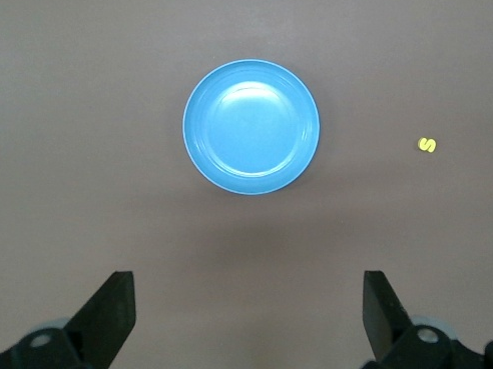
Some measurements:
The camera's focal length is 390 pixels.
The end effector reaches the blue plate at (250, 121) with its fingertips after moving 2.7 centimetres to the left, 4.3 centimetres up and 42.4 centimetres forward.
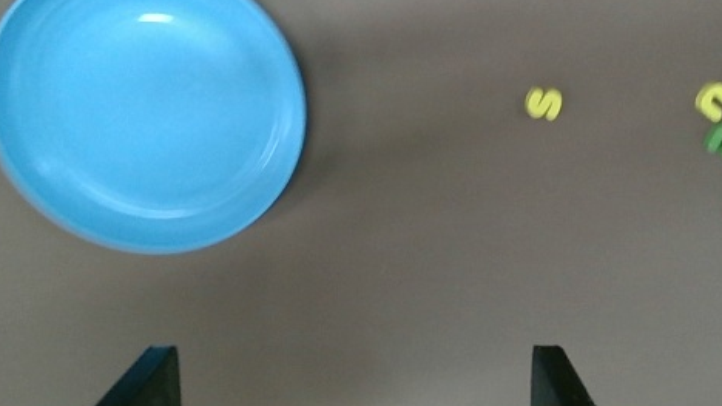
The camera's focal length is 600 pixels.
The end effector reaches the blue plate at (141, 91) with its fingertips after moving 15.9 centimetres to the left, 6.9 centimetres up and 23.9 centimetres forward.
